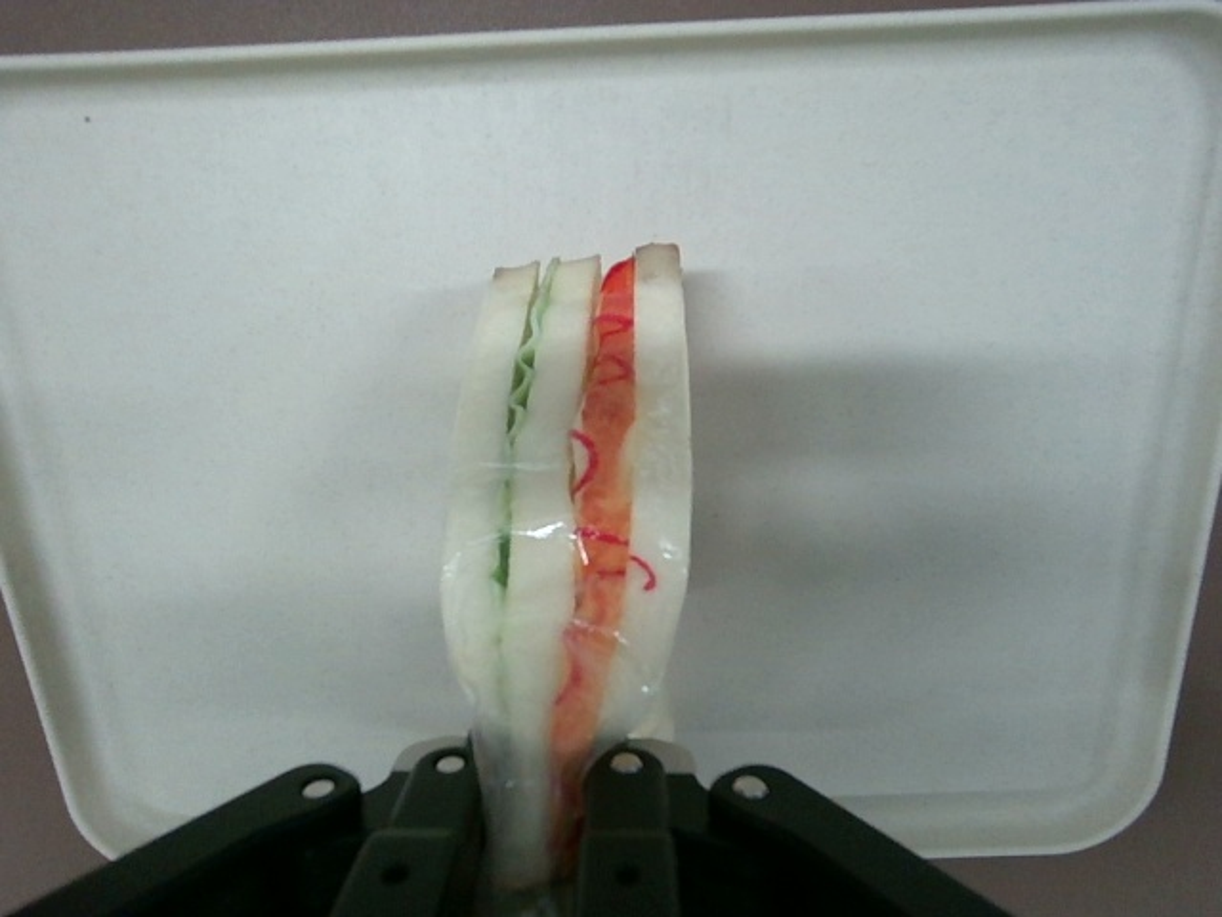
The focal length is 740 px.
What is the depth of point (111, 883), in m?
0.090
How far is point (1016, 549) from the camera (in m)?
0.236
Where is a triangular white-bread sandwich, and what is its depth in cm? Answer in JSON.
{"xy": [569, 488], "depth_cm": 14.1}
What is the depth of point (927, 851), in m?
0.265
